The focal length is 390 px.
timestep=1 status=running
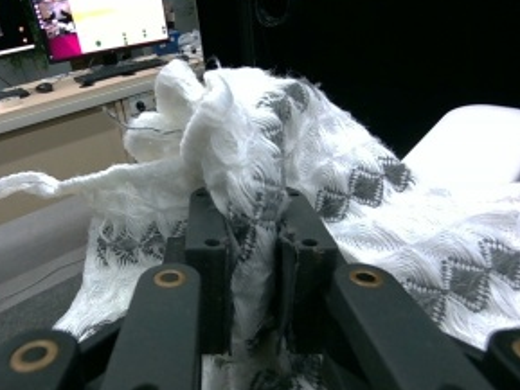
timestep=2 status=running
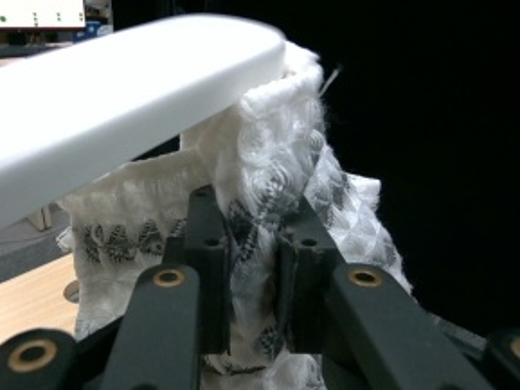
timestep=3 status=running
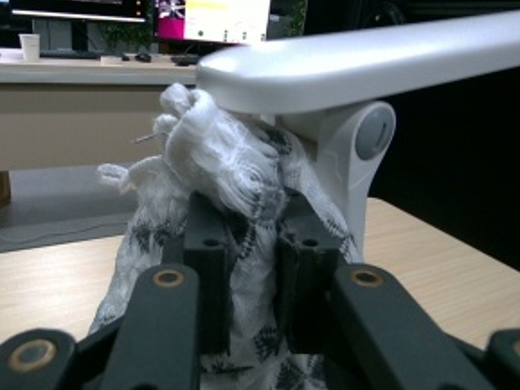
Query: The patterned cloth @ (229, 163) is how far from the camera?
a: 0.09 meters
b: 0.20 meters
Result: a: 0.09 meters
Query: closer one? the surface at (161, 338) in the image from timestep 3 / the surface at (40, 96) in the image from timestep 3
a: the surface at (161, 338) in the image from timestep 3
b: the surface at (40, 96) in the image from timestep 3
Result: a: the surface at (161, 338) in the image from timestep 3
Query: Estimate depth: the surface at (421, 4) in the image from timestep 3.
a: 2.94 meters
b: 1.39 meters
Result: b: 1.39 meters
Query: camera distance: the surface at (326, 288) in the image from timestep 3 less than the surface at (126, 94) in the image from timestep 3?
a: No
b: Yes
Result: b: Yes
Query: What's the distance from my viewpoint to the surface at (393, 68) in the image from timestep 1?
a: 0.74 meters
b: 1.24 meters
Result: b: 1.24 meters
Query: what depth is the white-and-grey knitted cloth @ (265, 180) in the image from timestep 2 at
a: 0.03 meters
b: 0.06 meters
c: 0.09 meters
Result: c: 0.09 meters
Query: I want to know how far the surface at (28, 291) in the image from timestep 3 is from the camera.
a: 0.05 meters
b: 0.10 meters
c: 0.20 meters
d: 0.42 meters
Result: d: 0.42 meters
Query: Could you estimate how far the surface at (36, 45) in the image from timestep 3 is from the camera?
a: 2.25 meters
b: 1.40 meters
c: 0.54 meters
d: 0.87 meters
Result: b: 1.40 meters
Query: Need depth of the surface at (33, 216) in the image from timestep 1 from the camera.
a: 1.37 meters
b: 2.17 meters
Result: b: 2.17 meters
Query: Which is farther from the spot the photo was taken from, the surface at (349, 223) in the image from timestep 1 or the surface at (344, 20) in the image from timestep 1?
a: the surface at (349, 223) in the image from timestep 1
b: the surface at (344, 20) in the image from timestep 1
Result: b: the surface at (344, 20) in the image from timestep 1
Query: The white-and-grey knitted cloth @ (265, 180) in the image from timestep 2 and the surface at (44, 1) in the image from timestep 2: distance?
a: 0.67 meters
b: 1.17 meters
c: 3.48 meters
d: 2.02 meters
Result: d: 2.02 meters
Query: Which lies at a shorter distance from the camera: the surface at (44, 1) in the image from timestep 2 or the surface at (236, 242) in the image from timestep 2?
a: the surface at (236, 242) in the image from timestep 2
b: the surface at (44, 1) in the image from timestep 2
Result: a: the surface at (236, 242) in the image from timestep 2
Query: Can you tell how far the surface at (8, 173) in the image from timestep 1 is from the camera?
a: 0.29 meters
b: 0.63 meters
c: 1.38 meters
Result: c: 1.38 meters
